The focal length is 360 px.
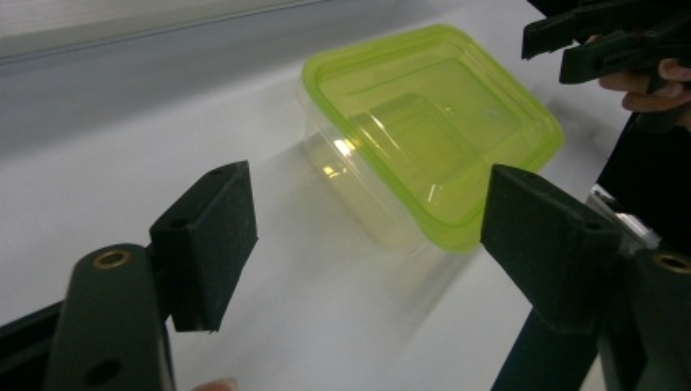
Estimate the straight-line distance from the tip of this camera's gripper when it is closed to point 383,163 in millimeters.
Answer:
45

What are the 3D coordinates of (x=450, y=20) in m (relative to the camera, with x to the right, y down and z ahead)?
(0.111, -0.186, 0.373)

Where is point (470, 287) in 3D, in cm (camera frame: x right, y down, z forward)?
(6.9, 5.1, 19.6)

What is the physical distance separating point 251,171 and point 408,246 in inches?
3.65

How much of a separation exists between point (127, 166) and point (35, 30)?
76 millimetres

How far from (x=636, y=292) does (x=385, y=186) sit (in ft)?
0.304

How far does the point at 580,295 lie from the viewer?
0.077 metres

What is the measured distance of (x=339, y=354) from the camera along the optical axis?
15.1cm

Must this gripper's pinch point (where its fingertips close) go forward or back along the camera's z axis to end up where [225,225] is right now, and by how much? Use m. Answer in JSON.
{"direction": "back", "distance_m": 0.020}

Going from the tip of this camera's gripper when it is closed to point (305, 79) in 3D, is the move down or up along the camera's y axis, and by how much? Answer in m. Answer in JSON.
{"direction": "up", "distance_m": 0.048}

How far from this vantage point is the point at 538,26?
26.1 cm

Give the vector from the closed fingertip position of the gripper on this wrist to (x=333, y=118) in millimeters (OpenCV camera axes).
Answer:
(-10, -29, 47)

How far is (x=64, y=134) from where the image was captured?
0.154 meters

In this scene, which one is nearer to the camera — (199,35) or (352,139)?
(352,139)

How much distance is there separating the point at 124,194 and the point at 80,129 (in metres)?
0.039

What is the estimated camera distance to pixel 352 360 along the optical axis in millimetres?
151

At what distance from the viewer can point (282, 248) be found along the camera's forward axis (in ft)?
0.545

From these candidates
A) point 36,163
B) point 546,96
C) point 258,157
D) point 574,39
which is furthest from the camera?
point 546,96

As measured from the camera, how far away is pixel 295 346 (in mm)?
146

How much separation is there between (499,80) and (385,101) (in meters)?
0.093

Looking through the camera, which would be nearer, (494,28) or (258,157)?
(258,157)

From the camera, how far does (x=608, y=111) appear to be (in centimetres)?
40.1

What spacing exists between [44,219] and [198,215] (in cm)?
10.3

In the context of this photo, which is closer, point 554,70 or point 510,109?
point 510,109

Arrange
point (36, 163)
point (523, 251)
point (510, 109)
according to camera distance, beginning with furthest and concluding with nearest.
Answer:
1. point (510, 109)
2. point (36, 163)
3. point (523, 251)

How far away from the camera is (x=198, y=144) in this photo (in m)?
0.177

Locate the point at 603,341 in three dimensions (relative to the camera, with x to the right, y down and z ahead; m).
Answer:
(0.052, 0.029, 0.070)
